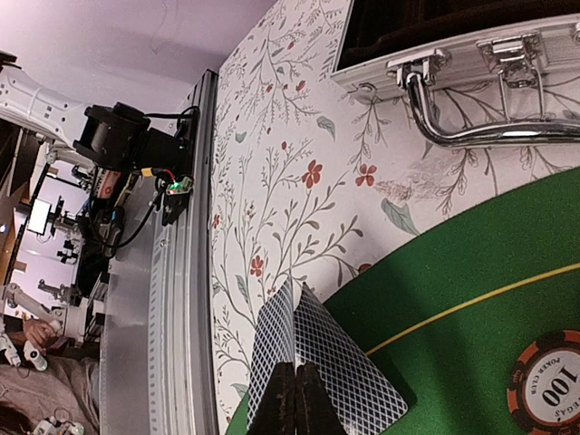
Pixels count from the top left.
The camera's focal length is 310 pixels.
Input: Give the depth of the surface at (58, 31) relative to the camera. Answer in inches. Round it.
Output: 16
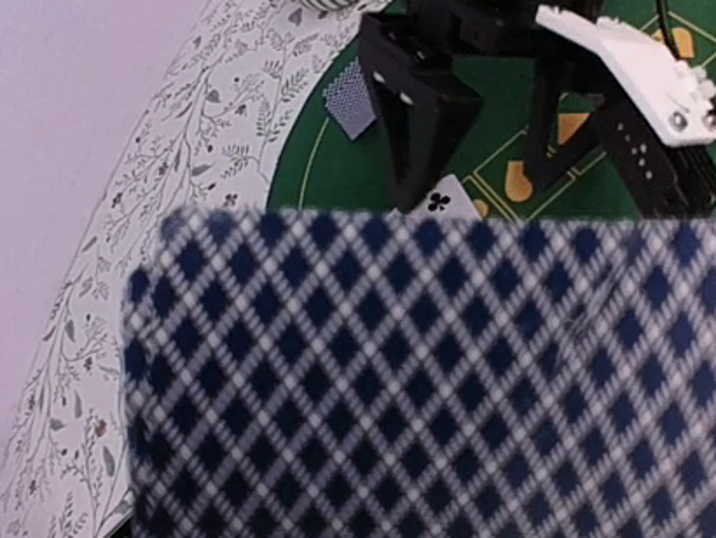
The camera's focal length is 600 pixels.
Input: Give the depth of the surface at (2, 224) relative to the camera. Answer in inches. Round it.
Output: 22
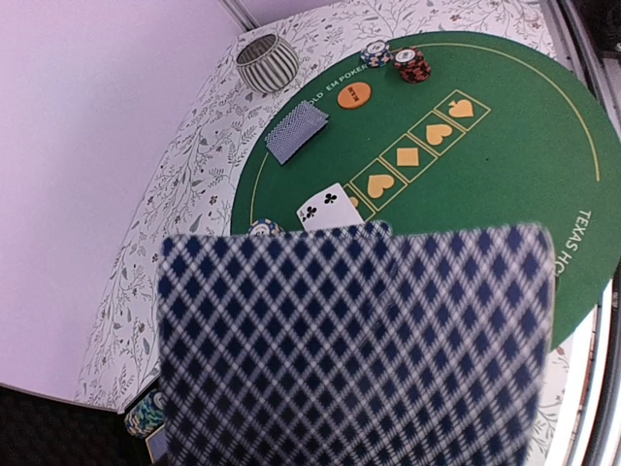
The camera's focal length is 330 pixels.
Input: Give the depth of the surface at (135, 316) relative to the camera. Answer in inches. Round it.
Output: 19
